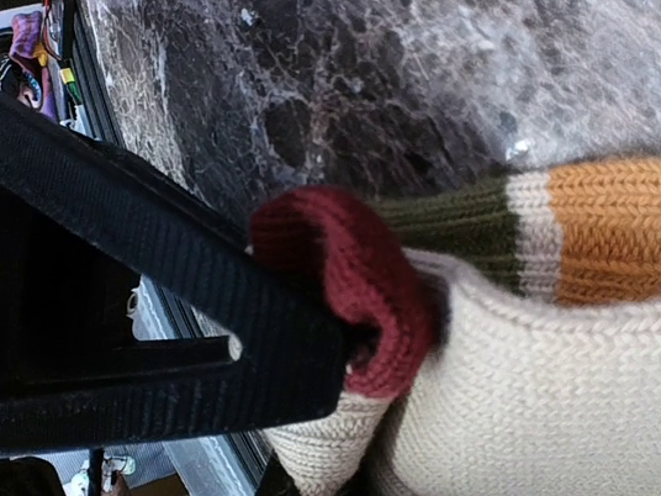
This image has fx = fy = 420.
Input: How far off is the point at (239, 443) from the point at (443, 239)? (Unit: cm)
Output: That's roughly 19.3 cm.
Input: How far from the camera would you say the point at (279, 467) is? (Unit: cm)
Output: That's 8.1 cm.
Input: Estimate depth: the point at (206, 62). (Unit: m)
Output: 0.109 m from the camera.
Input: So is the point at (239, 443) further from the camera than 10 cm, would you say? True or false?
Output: true
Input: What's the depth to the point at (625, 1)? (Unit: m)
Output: The point at (625, 1) sits about 0.034 m away.
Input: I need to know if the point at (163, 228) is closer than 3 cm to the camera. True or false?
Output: false
